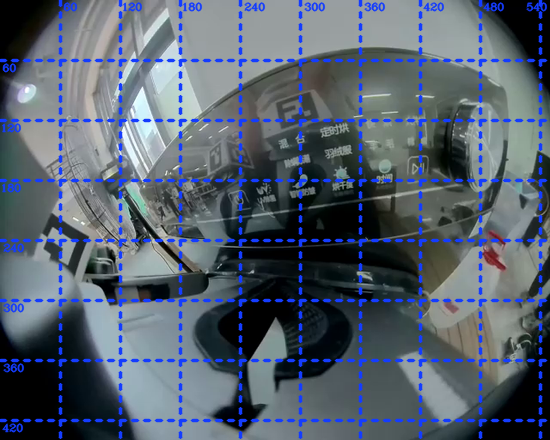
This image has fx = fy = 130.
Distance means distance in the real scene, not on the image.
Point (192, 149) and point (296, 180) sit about 103 millimeters from each other.
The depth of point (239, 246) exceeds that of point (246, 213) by 29 millimeters.
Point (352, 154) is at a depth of 66 millimeters.
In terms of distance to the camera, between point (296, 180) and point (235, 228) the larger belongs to point (235, 228).
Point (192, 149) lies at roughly 104 millimeters from the camera.
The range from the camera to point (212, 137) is 100 millimeters.
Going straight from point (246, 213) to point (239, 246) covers 52 millimeters.
